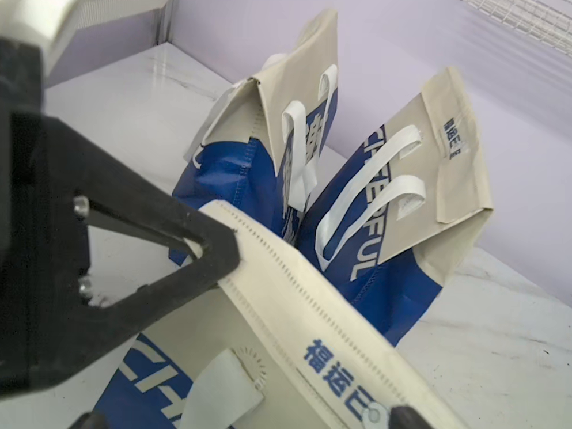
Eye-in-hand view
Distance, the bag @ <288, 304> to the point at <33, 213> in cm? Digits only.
9.4
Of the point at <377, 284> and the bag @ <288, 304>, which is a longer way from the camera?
point at <377, 284>
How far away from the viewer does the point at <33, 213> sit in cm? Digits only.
8.8
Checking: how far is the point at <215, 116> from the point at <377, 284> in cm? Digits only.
19.5
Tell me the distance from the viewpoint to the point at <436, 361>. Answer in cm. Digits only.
50.8
